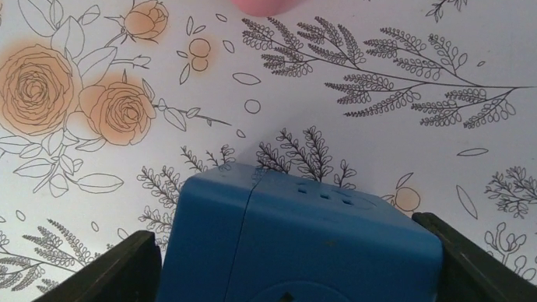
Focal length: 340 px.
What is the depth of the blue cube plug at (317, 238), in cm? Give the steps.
Physical size ~ 6.1 cm
Opposite edges: (170, 238), (439, 238)
Apparent size = 439 - 170 = 269 px
Distance = focal length * physical size / apparent size = 340 * 6.1 / 269 = 7.7 cm
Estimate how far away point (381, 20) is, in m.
0.128
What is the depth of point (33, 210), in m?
0.142
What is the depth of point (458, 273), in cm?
6.7
